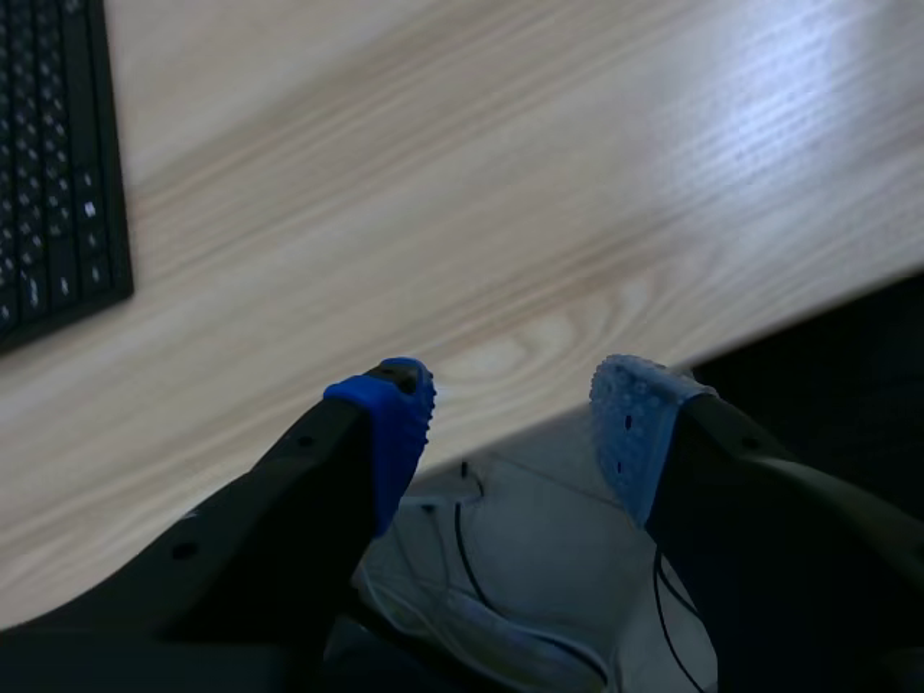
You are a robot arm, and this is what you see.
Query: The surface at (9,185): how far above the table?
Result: 0.7 in
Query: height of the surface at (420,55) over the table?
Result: 0.0 in
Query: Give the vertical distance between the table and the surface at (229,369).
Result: 0.0 in
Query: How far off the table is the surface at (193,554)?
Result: 5.8 in
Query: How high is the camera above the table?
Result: 8.3 in
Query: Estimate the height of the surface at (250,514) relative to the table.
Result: 5.6 in
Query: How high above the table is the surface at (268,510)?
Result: 5.5 in
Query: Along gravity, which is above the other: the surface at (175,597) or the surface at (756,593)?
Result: The surface at (175,597)
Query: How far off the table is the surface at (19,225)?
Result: 0.6 in
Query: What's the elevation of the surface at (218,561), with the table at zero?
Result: 5.9 in
